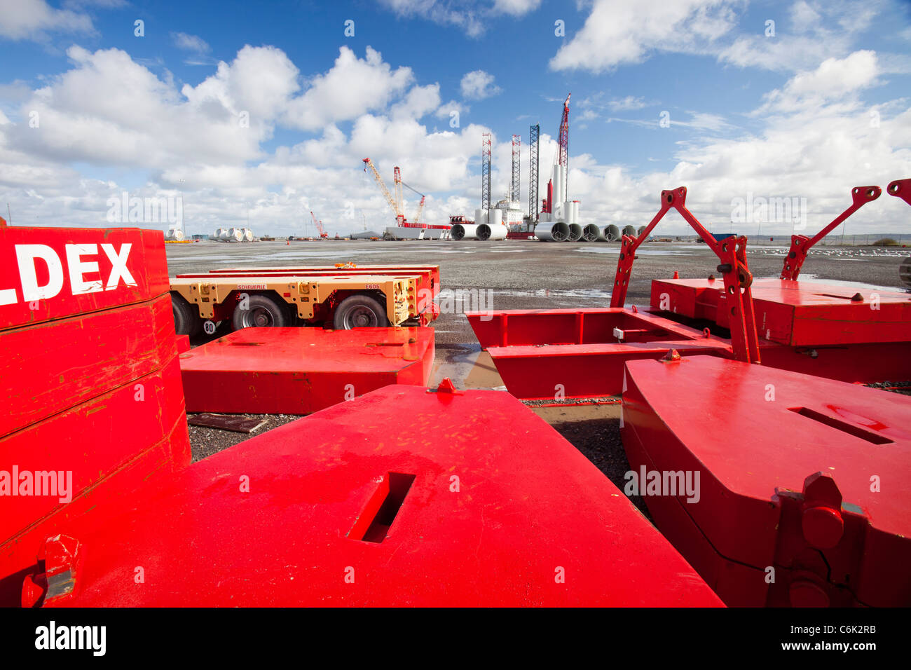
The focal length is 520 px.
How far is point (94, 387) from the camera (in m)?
2.29
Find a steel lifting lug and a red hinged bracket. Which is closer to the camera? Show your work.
Steel lifting lug: pixel (822, 511), depth: about 191.4 cm
Red hinged bracket: pixel (725, 266), depth: about 407.0 cm
Compare the depths: 191.4 < 407.0
Closer: steel lifting lug
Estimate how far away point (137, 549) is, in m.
1.69
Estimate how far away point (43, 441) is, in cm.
209.9
